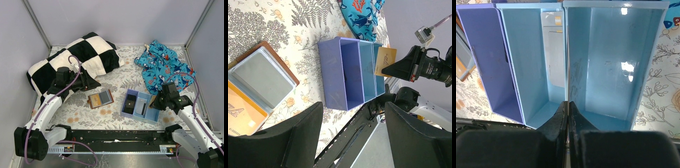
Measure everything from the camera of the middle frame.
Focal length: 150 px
What is the projected distance from the fingertips to the orange-gold card at [232, 110] along the approach direction? Measure in cm.
Roughly 3.2 centimeters

Give me the side offset to the orange-gold card at [232, 110], measured from the fingertips. Measure in cm.
Left by 17.9 centimeters

